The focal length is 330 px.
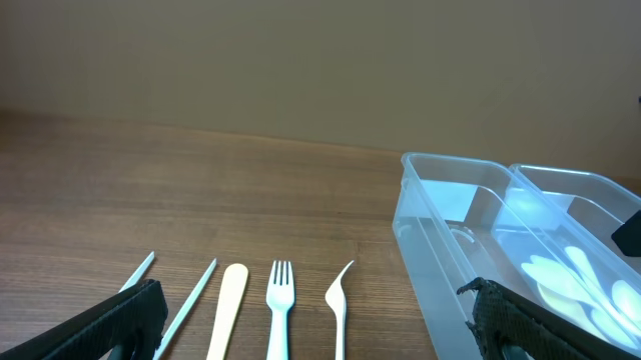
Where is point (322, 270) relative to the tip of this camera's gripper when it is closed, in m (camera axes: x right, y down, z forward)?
(0.001, 0.060, 0.245)

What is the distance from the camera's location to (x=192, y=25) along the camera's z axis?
518 mm

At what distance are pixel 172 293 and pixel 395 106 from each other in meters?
0.471

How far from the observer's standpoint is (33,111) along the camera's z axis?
58.1cm

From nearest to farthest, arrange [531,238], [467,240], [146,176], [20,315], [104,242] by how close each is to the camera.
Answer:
[20,315] < [104,242] < [531,238] < [467,240] < [146,176]

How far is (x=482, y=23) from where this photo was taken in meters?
0.525

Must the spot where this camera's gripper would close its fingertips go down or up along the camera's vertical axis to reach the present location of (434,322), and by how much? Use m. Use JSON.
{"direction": "down", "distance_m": 0.091}

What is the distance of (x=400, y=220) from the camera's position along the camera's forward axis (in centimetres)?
39.4

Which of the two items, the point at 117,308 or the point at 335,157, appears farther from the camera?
the point at 335,157

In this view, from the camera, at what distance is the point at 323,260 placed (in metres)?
0.354

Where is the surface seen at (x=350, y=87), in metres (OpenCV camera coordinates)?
(0.050, -0.166, 0.576)

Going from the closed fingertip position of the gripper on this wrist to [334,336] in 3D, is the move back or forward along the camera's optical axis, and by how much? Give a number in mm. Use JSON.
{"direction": "forward", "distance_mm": 181}

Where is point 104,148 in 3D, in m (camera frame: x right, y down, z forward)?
(-0.338, -0.051, 0.501)

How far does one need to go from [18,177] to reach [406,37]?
0.588m

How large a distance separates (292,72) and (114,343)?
537 mm

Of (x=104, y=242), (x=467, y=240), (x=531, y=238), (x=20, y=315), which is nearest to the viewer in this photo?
(x=20, y=315)

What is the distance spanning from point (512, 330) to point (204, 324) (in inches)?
9.97

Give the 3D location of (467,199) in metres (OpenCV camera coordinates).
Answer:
(0.188, 0.024, 0.419)

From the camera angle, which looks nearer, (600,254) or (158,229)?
(600,254)

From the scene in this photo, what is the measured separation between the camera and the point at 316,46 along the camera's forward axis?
0.539 metres

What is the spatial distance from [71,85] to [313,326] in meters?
0.592

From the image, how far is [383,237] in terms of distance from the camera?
40.3 cm

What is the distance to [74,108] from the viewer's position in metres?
0.583

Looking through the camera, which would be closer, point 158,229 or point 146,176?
point 158,229

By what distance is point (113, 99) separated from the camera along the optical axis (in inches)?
22.74

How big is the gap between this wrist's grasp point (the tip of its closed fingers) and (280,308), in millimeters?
212

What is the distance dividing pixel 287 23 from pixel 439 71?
27.0cm
